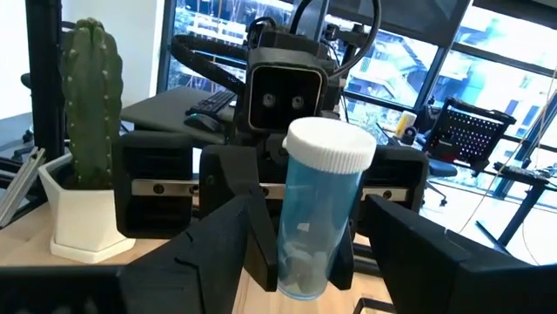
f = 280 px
The in-plane displacement between the gripper axis and the blue bottle at (329,146) amounts to 0.1 in right and 1.2 in up.
